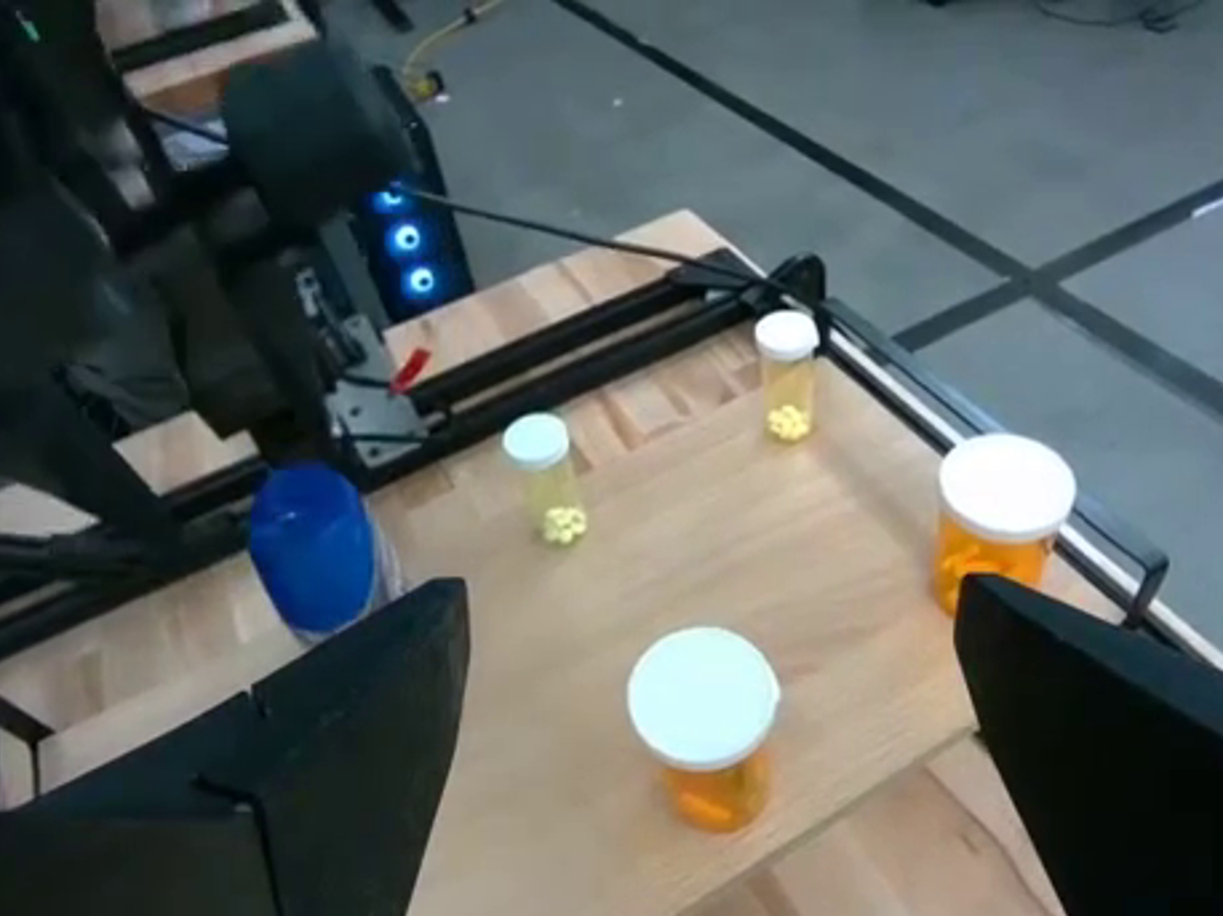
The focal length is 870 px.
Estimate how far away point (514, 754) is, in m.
0.33
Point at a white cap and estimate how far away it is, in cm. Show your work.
Pixel: (700, 682)
Opposite edges: (650, 646), (752, 748)
Size in pixels = √((752 − 650)² + (748 − 646)²) = 144 px
Actual size ≈ 4.5 cm
Distance from the camera = focal length × actual size / size in pixels = 870 × 4.5 / 144 = 27.2 cm
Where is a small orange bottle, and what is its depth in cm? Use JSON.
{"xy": [1010, 484], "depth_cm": 30.0}
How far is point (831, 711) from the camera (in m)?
0.32
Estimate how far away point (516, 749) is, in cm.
32.9
